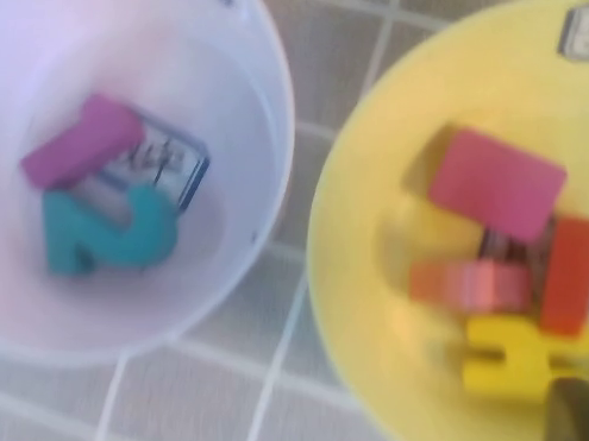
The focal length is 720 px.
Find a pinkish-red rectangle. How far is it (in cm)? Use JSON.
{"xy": [497, 183], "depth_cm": 19.7}
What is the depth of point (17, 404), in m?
0.241
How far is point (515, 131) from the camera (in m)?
0.205
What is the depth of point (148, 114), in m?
0.227
